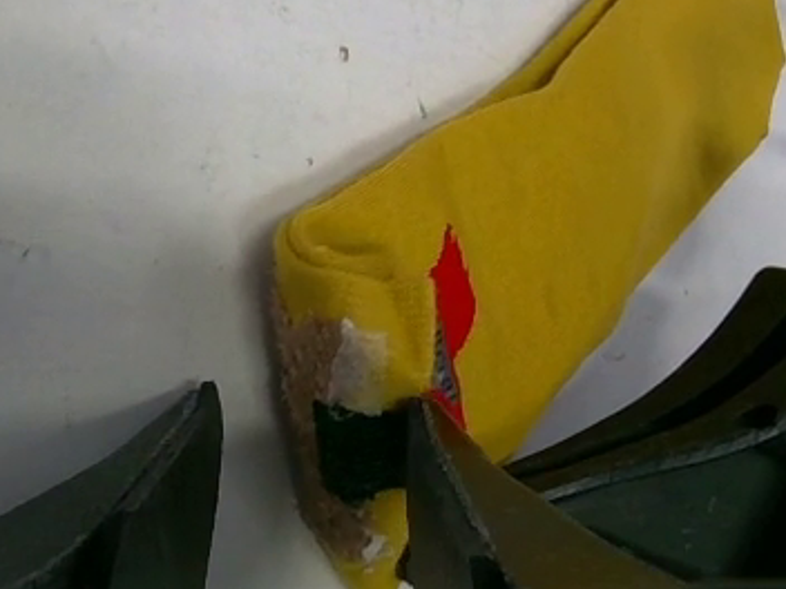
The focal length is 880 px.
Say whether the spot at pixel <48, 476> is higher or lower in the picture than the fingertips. Lower.
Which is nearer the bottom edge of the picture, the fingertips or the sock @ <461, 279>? The fingertips.
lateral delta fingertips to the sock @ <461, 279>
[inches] Right 1.2 in.
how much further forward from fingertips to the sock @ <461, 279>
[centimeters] 4.2 cm.
